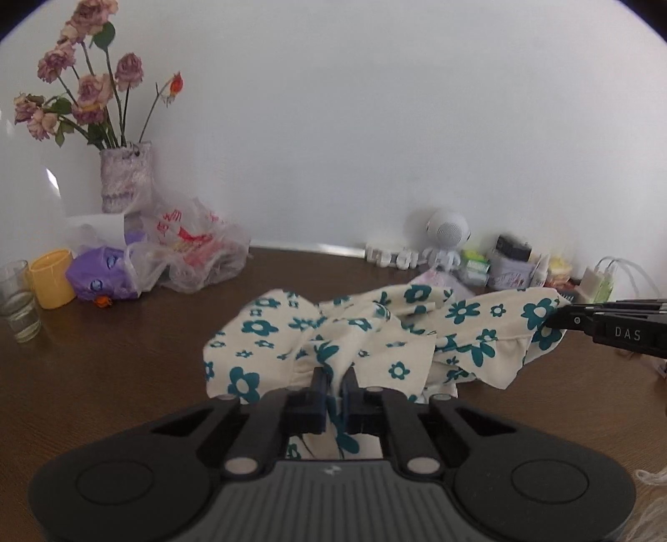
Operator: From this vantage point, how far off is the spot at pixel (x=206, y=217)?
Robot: Estimated at 57 cm.
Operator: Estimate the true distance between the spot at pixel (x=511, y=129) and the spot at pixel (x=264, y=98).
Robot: roughly 49 cm
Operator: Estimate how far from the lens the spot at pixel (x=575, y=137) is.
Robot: Its depth is about 45 cm.
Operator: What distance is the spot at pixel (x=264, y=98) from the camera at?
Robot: I'd estimate 50 cm.
